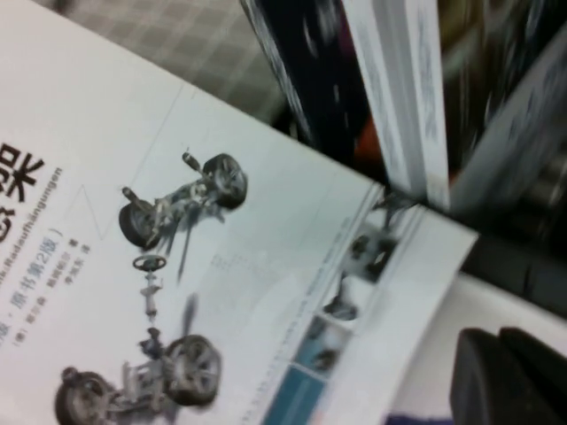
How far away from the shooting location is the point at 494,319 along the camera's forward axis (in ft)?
0.95

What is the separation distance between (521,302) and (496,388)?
0.23 m

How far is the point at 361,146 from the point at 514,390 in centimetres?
24.5

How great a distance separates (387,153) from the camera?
26.9 cm

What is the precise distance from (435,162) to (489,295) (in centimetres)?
8.7

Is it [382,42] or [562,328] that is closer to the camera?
[382,42]

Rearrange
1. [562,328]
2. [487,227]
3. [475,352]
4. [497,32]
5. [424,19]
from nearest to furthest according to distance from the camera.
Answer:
1. [475,352]
2. [424,19]
3. [497,32]
4. [562,328]
5. [487,227]

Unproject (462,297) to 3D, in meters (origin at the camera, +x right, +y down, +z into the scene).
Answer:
(0.100, 0.041, 0.300)

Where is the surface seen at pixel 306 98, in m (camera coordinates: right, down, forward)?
(0.013, -0.064, 0.276)

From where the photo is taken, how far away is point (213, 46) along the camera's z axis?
1.722ft

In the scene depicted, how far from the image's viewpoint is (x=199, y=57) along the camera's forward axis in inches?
20.62

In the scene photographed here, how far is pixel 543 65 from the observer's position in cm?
30.2

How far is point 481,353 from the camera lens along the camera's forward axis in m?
0.10

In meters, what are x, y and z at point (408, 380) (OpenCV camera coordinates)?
(0.067, 0.082, 0.284)

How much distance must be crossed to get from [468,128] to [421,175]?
0.03 meters

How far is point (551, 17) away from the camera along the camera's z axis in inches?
11.02

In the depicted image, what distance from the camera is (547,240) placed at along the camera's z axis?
0.34m

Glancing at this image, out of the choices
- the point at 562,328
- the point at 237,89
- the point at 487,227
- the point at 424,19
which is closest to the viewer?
the point at 424,19

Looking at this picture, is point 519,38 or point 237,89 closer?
point 519,38

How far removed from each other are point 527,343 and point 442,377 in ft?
0.61

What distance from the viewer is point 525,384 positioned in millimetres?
90

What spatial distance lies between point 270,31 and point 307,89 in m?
0.04

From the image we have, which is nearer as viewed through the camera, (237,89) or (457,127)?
(457,127)
